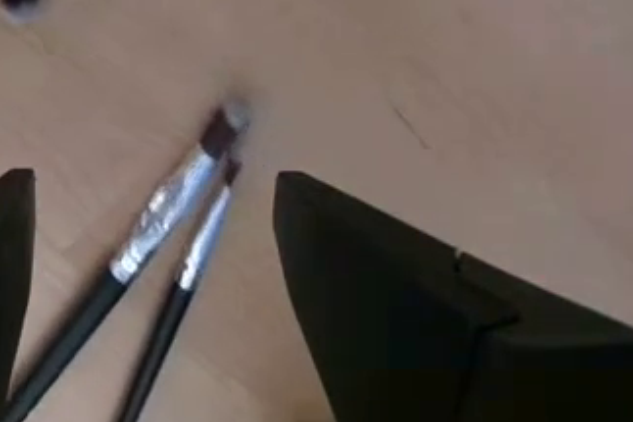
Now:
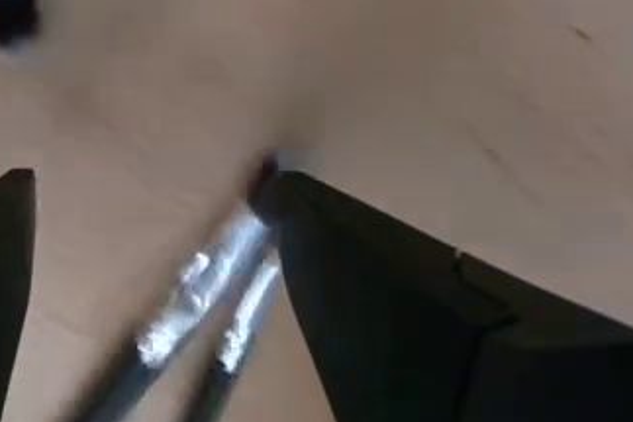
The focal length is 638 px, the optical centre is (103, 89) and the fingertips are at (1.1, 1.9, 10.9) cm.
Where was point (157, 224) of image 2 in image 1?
[129, 160]
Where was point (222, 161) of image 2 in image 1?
[182, 108]
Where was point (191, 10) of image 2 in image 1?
out of view
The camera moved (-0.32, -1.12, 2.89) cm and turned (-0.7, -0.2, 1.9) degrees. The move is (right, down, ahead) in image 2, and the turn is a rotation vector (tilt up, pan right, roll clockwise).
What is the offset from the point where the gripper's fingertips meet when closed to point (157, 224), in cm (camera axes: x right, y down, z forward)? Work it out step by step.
In image 1: (129, 160)
Lens distortion: small
Without the rotation = (129, 160) rotated by (0.7, 0.2, -1.9) degrees = (133, 151)
Shift in y = 151 - 224 = -73 px
Pixels from centre = 151 - 89 = 62 px
Depth = (focal length * move down - pixels from centre * move ahead) / shift = (638 * (-1.12) - 62 * 2.89) / (-73) = (-714.56 - 179.18) / (-73) = -893.74 / (-73) = 12.2 cm
Right of the camera = (x - centre x) * depth / focal length = (157 - 103) * 12.2 / 638 = 1.0 cm
Down from the camera = (y - centre y) * depth / focal length = (224 - 89) * 12.2 / 638 = 2.6 cm
From the fingertips = (right, down, depth) - fingertips = (1.0, 2.6, 12.2) - (1.1, 1.9, 10.9) = (-0.1, 0.7, 1.3) cm
Between the fingers? maybe
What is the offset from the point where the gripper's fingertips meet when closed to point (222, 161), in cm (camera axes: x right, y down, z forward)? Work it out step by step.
In image 1: (182, 108)
Lens distortion: small
Without the rotation = (182, 108) rotated by (0.7, 0.2, -1.9) degrees = (185, 98)
Shift in y = 98 - 161 = -63 px
Pixels from centre = 98 - 89 = 9 px
Depth = (focal length * move down - pixels from centre * move ahead) / shift = (638 * (-1.12) - 9 * 2.89) / (-63) = (-714.56 - 26.01) / (-63) = -740.57 / (-63) = 11.8 cm
Right of the camera = (x - centre x) * depth / focal length = (222 - 103) * 11.8 / 638 = 2.2 cm
Down from the camera = (y - centre y) * depth / focal length = (161 - 89) * 11.8 / 638 = 1.3 cm
From the fingertips = (right, down, depth) - fingertips = (2.2, 1.3, 11.8) - (1.1, 1.9, 10.9) = (1.1, -0.6, 0.9) cm
Between the fingers? maybe
